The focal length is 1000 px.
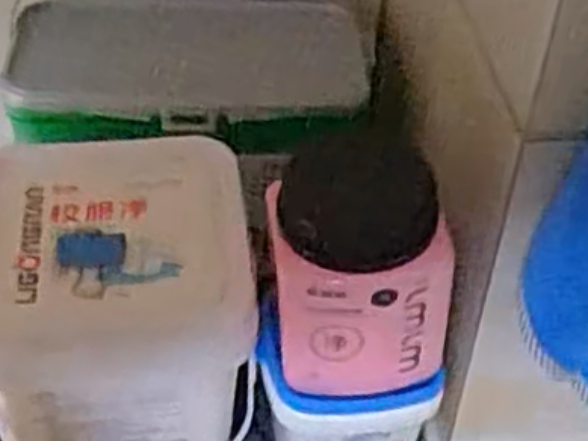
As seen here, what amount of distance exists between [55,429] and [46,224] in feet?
0.353

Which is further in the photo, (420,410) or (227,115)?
(227,115)

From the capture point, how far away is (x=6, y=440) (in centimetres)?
53.5

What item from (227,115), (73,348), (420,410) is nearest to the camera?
(73,348)

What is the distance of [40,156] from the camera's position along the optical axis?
1.837 feet

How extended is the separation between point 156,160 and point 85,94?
61 millimetres

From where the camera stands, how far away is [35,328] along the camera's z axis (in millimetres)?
480

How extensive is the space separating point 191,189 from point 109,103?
7.5 centimetres

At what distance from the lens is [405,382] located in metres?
0.515

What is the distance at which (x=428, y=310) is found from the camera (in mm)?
486

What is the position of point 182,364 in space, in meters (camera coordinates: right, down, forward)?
(-0.056, 0.073, 0.505)

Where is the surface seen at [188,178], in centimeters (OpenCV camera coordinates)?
(-5.9, -2.3, 55.9)

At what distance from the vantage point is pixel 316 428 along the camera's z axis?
52.2 cm

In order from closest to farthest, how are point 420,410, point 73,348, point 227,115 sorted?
1. point 73,348
2. point 420,410
3. point 227,115

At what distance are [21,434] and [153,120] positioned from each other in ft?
0.618

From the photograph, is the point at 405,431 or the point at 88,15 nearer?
the point at 405,431

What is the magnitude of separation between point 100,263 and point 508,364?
0.766 feet

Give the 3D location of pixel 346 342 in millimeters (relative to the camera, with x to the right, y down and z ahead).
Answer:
(26, 60, 493)

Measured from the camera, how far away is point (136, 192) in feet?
1.810

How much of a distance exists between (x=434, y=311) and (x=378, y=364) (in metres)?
0.043

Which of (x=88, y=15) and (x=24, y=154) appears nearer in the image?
(x=24, y=154)

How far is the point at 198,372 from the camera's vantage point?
0.512 m

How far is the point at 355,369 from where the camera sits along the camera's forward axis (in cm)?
50.8
